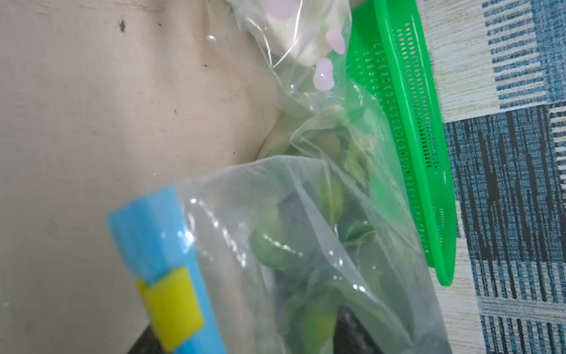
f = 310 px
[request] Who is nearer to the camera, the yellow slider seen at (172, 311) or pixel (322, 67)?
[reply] The yellow slider seen at (172, 311)
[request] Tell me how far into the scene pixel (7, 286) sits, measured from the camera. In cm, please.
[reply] 11.6 cm
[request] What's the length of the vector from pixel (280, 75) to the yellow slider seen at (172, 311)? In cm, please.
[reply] 19.7 cm
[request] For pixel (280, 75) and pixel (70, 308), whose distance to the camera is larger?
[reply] Pixel (280, 75)
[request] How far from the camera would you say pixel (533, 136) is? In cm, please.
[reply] 55.1 cm
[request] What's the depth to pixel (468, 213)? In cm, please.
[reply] 62.2 cm
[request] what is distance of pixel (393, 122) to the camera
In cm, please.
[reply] 34.7 cm
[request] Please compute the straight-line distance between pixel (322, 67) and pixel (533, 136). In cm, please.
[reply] 49.7 cm
